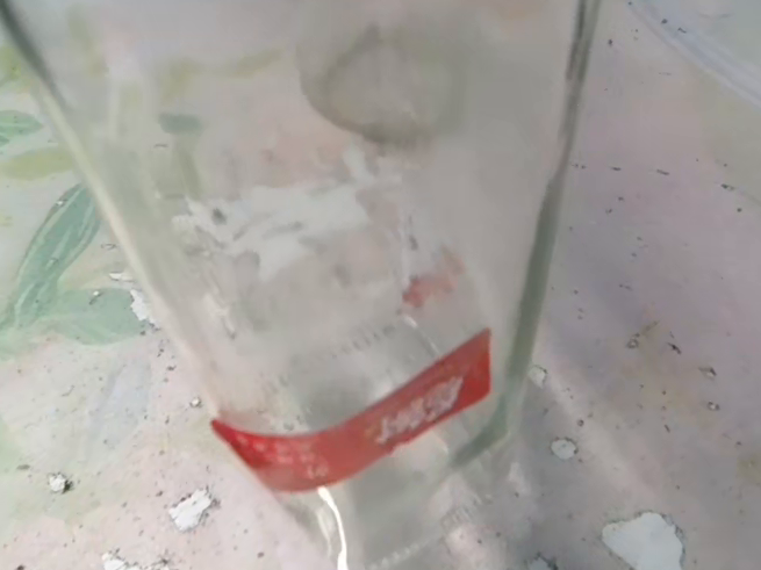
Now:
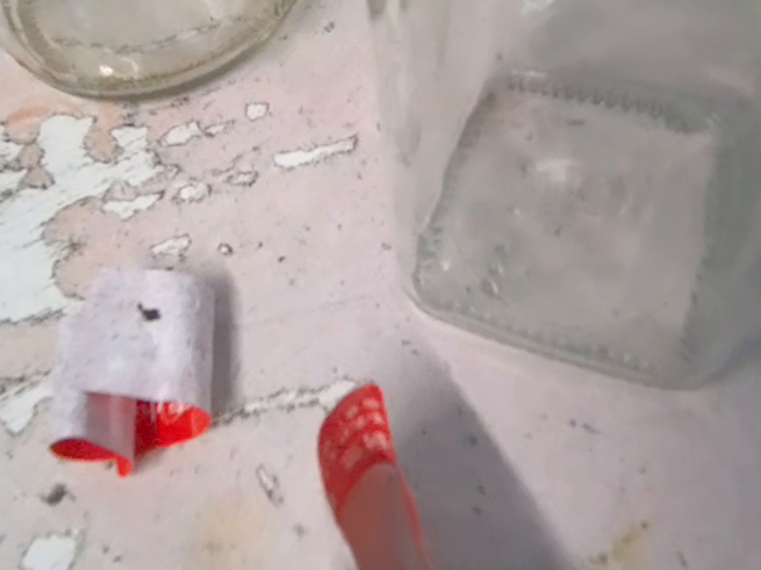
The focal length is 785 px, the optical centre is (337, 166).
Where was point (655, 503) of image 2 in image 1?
[660, 316]
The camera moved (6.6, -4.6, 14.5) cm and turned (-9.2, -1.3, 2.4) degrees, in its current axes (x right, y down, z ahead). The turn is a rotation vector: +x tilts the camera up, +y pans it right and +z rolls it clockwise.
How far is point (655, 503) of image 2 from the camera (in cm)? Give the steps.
Match in image 1: (660, 316)
Lens distortion: small, but non-square pixels can throw off triangulation
Depth by eye ≈ 11.4 cm
